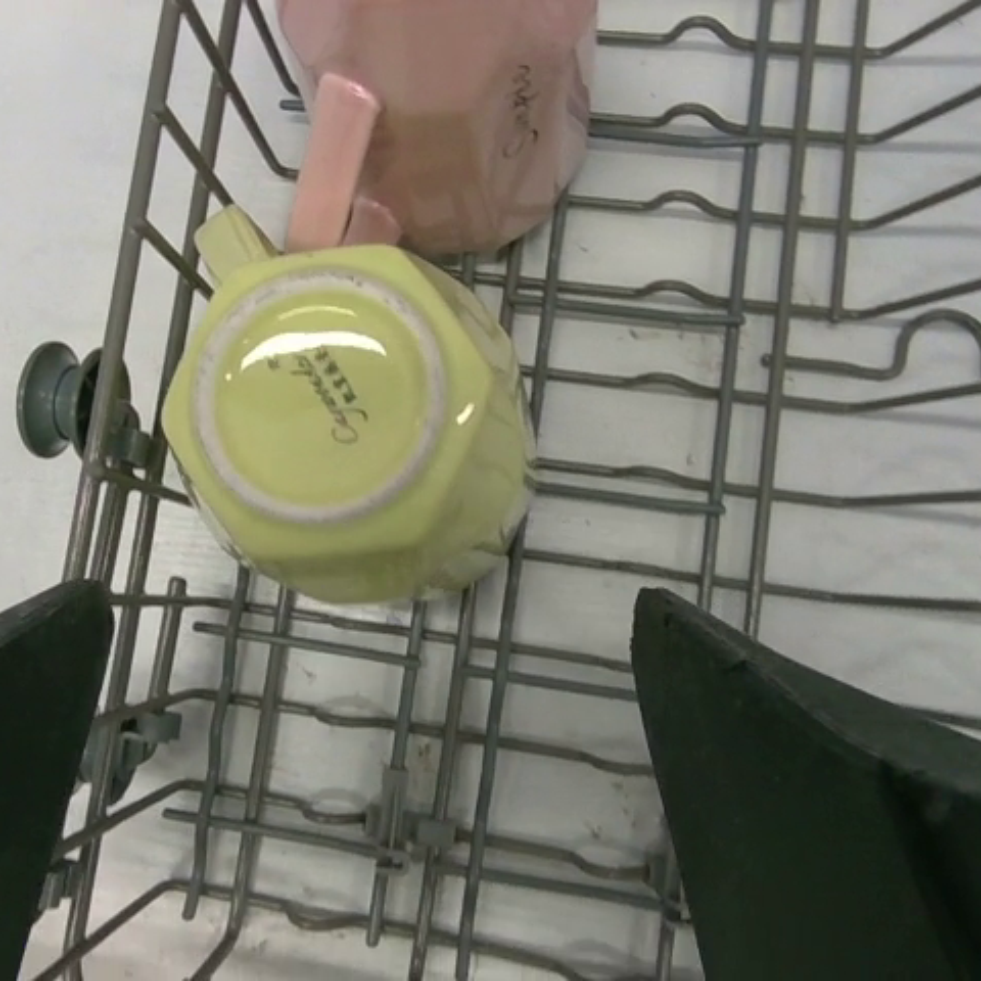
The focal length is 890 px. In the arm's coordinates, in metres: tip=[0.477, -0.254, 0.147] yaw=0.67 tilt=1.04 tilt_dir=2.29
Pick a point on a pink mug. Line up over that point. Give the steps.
Pink mug: pixel (436, 95)
Spot straight below the gripper: (388, 608)
Offset right in the image ≈ 0.009 m
Offset up in the image ≈ 0.111 m
Image right, in the arm's axes = (cos(yaw), sin(yaw)) = (cos(0.67), sin(0.67)) = (0.784, 0.621)
Image up, in the arm's axes = (-sin(yaw), cos(yaw)) = (-0.621, 0.784)
Move = offset right · image right + offset up · image up = 0.009 · (0.784, 0.621) + 0.111 · (-0.621, 0.784) = (-0.062, 0.093) m
New position = tip + move = (0.477, -0.254) + (-0.062, 0.093) = (0.415, -0.161) m
Distance to move = √((-0.062)² + 0.093²) = 0.112 m
Lined up already (within 0.02 m)? 0.112 ≥ 0.02, so no
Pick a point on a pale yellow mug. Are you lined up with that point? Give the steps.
Pale yellow mug: pixel (344, 409)
Spot straight below the gripper: (388, 608)
Offset right in the image ≈ -0.005 m
Offset up in the image ≈ 0.035 m
Image right, in the arm's axes = (cos(yaw), sin(yaw)) = (cos(0.67), sin(0.67)) = (0.784, 0.621)
Image up, in the arm's axes = (-sin(yaw), cos(yaw)) = (-0.621, 0.784)
Move = offset right · image right + offset up · image up = -0.005 · (0.784, 0.621) + 0.035 · (-0.621, 0.784) = (-0.026, 0.024) m
New position = tip + move = (0.477, -0.254) + (-0.026, 0.024) = (0.451, -0.230) m
Distance to move = √((-0.026)² + 0.024²) = 0.035 m
Lined up (within 0.02 m)? 0.035 ≥ 0.02, so no
